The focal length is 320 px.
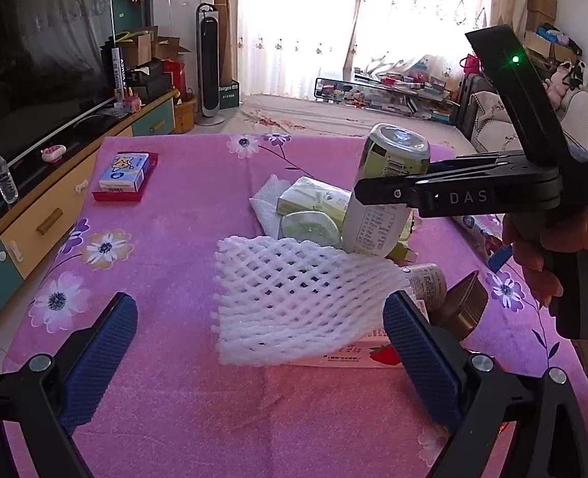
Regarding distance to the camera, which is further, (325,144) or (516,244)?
(325,144)

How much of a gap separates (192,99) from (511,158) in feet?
7.80

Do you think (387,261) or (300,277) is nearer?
(300,277)

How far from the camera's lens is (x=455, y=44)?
7.100ft

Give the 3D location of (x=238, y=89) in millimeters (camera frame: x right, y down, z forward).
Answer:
(-462, -1304, 2515)

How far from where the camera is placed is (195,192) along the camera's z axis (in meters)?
0.40

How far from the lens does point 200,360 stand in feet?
0.76

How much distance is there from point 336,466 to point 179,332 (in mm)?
167

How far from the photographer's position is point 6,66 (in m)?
0.77

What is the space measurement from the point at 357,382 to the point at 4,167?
126.0cm

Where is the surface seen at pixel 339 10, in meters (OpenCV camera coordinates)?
(0.455, -1.932, 2.172)

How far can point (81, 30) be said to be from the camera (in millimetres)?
1132

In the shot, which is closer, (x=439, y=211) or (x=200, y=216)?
(x=439, y=211)

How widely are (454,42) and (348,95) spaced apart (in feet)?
3.90

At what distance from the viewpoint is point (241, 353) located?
0.16 metres

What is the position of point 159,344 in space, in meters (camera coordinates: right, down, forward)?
(-0.109, 0.090, 0.236)

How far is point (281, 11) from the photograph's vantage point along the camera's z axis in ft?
7.22

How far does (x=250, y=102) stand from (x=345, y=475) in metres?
2.40

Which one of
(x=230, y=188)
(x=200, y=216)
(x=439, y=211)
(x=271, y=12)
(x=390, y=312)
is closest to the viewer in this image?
(x=390, y=312)

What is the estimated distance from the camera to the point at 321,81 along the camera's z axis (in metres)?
2.43

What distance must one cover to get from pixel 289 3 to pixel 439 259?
2710 mm

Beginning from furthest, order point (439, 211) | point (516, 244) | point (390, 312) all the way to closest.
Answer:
point (516, 244)
point (439, 211)
point (390, 312)

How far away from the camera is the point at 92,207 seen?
1.150 ft
